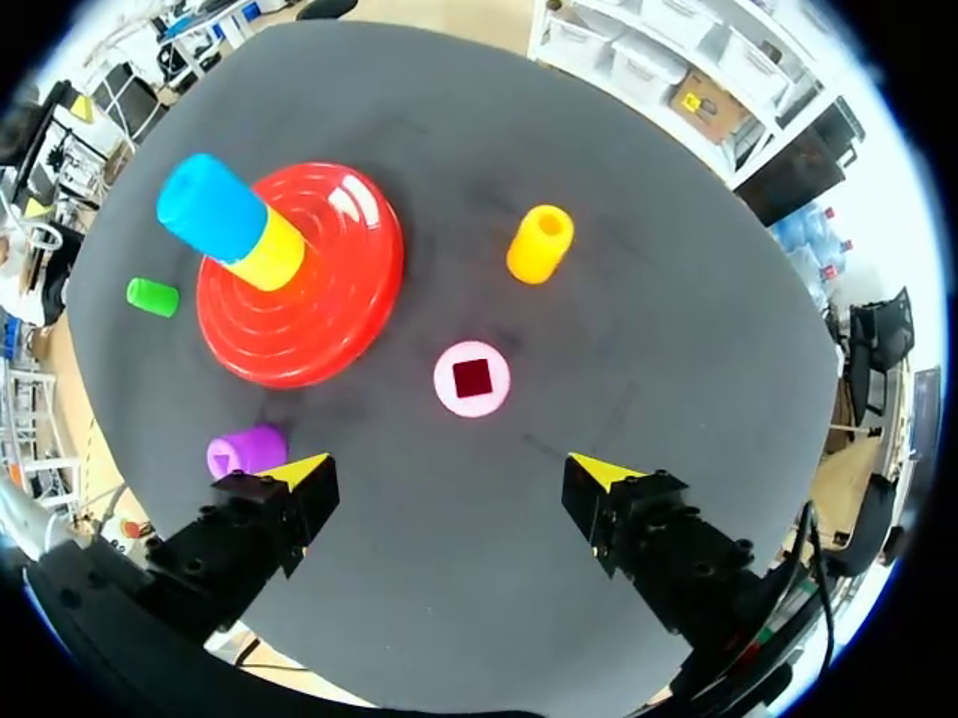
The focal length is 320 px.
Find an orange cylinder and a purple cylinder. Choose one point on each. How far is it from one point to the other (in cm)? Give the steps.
Orange cylinder: pixel (538, 244), depth ≈ 16.0 cm
Purple cylinder: pixel (249, 449), depth ≈ 15.5 cm
Difference in the image plane ≈ 20.7 cm
Depth difference = 16.0 − 15.5 = 0.5 cm
Distance = √(difference in the image plane² + depth difference²) = √(20.7² + 0.5²) = 20.7 cm
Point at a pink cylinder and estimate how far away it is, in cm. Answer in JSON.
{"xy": [472, 377], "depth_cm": 15.0}
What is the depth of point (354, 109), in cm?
22.9
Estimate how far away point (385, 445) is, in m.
0.193
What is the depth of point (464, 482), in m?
0.190
